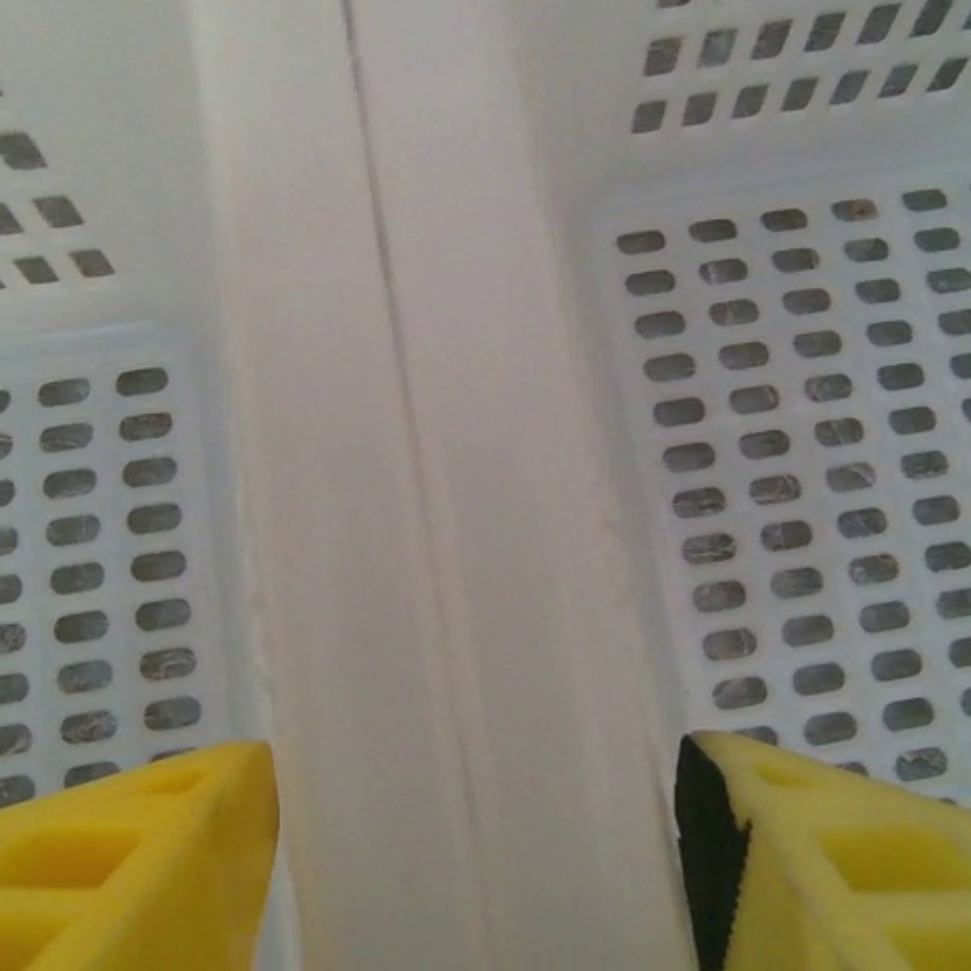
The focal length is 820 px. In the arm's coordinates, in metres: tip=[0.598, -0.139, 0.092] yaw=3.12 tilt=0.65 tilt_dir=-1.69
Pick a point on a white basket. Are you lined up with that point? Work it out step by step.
White basket: pixel (688, 408)
Spot straight below the gripper: (472, 775)
Offset right in the picture ≈ 0.047 m
Offset up in the picture ≈ 0.060 m
Picture right, in the arm's axes = (cos(yaw), sin(yaw)) = (cos(3.12), sin(3.12)) = (-1.000, 0.022)
Picture up, in the arm's axes = (-sin(yaw), cos(yaw)) = (-0.022, -1.000)
Move = offset right × picture right + offset up × picture up = 0.047 × (-1.000, 0.022) + 0.060 × (-0.022, -1.000) = (-0.048, -0.059) m
Target = tip + move = (0.598, -0.139) + (-0.048, -0.059) = (0.550, -0.198) m
Distance to move = √((-0.048)² + (-0.059)²) = 0.076 m
Lined up (within 0.02 m)? 0.076 ≥ 0.02, so no
